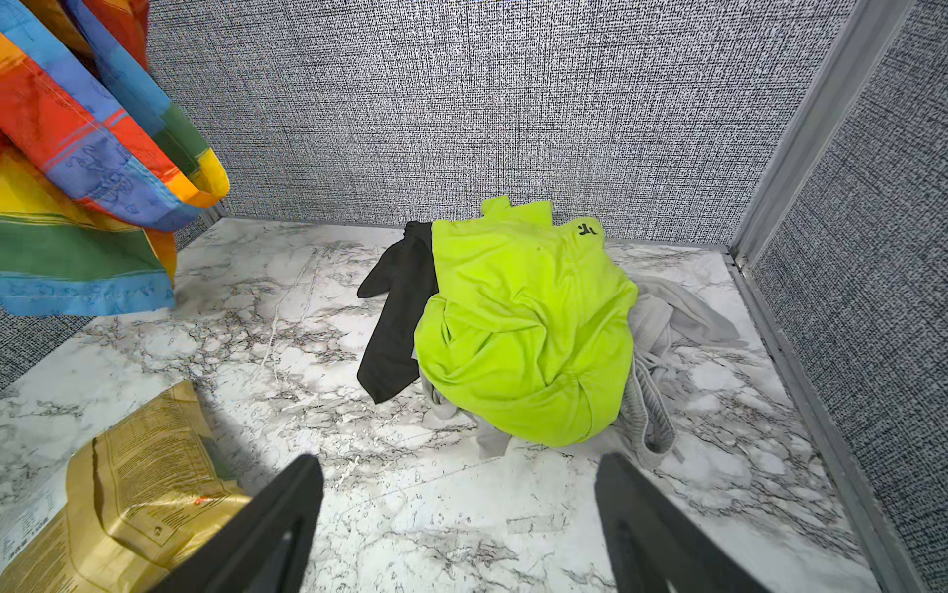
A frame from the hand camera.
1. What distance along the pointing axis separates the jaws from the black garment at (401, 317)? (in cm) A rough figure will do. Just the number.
36
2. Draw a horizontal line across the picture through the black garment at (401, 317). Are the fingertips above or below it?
Below.
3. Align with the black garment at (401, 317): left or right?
left
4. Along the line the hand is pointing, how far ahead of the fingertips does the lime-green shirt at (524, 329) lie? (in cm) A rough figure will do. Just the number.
25
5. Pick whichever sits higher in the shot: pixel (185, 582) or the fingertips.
The fingertips.
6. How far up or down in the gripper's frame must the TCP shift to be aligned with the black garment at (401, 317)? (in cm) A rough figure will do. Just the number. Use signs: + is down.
17
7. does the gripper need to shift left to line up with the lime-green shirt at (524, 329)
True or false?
False.
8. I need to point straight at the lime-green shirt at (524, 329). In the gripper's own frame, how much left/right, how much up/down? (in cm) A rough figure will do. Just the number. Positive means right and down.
(7, 12)
